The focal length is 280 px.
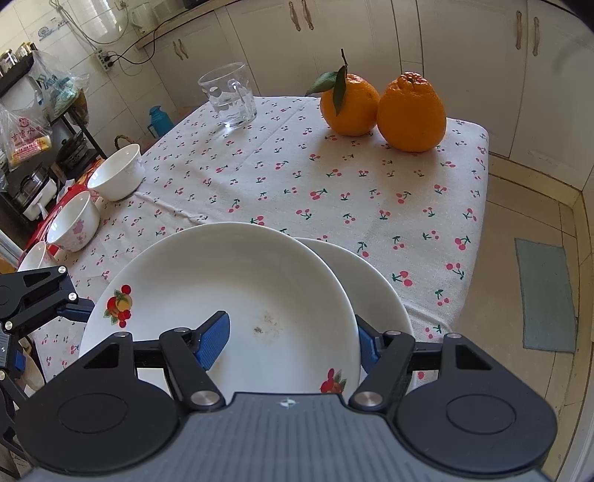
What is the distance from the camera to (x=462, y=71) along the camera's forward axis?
2.104ft

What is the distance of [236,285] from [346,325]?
7.8cm

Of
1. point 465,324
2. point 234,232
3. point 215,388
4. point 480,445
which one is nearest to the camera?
point 480,445

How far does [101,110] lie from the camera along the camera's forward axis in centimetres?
128.6

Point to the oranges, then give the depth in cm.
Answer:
[382,106], 25.5 cm

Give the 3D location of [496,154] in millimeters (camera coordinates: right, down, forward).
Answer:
(814, -394, 800)

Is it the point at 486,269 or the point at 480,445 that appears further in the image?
the point at 486,269

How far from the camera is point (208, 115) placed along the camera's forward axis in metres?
0.49

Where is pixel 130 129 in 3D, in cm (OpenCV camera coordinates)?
(-106.3, -84.0, 150.2)

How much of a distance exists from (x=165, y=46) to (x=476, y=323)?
6.626 ft

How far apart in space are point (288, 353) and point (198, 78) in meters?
1.74

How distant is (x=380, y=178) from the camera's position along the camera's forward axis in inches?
10.55

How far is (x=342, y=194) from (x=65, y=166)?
5.273 ft

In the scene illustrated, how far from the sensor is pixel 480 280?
68.5 centimetres

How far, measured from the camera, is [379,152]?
0.962ft

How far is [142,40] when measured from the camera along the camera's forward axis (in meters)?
1.17

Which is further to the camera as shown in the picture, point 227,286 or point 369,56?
point 369,56

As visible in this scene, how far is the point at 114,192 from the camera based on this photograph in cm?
36.3

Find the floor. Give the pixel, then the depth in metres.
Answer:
(519, 207), 0.758 metres

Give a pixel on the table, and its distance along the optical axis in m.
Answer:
(335, 193), 0.273 m
